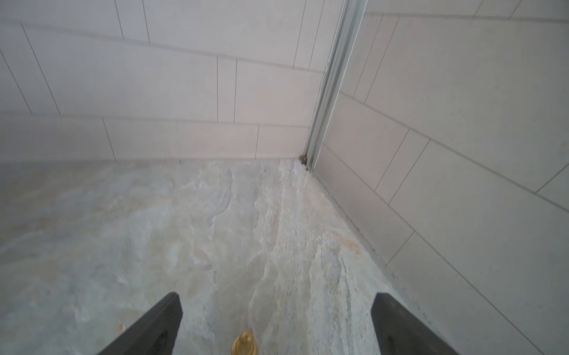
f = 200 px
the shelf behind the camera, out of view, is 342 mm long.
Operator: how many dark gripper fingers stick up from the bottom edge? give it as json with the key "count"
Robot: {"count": 2}
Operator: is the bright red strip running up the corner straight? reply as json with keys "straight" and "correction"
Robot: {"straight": true, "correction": "the strip in the corner is grey and metallic, not bright red"}
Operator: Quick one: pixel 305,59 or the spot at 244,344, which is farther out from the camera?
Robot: Pixel 305,59
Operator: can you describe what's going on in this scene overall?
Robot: the camera is looking at a corner where two pale tiled walls meet above a flat, marble-looking surface. a metal strip runs up the corner, and the dark tips of a gripper show at the bottom with a small gold-coloured thing between them. the surface is otherwise mostly bare.
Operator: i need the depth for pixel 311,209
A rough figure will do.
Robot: 39 cm
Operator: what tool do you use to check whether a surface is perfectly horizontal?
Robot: a spirit level
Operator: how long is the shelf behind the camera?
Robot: 342 mm
